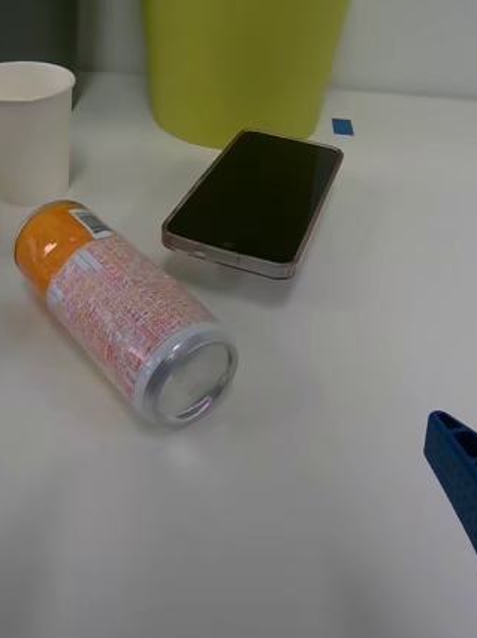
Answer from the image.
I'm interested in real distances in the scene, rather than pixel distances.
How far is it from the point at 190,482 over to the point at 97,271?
I get 10.4 centimetres.

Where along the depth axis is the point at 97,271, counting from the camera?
Depth: 27.3 centimetres.

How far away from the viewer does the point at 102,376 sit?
Its depth is about 29.1 centimetres.

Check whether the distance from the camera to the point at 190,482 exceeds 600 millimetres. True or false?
False

